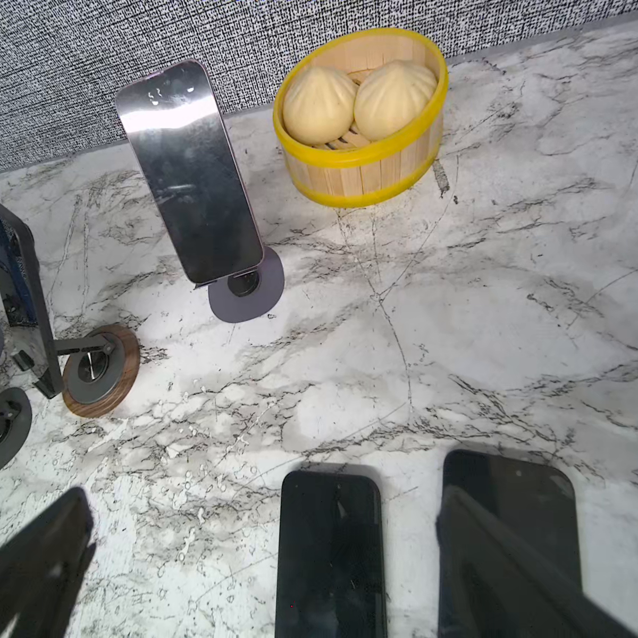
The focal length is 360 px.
Operator: Exercise: find the lateral displacement from the fingertips to the black phone at pixel (329, 603). Use a full sentence.
Robot: Measured sideways from the fingers, the position of the black phone at pixel (329, 603) is 3.9 cm to the right.
Operator: depth of the black phone at pixel (329, 603)
Use a full sentence.
Robot: From where the picture was taken, the black phone at pixel (329, 603) is about 23.6 cm away.
